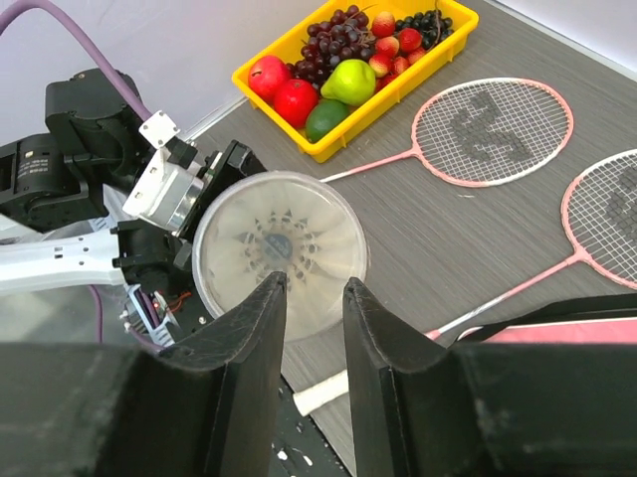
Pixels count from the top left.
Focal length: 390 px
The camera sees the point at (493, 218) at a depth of 56.1 centimetres.
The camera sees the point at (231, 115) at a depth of 73.8 centimetres.
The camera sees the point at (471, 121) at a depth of 62.6 centimetres.
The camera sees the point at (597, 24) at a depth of 61.9 centimetres.
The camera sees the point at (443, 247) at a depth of 55.8 centimetres.
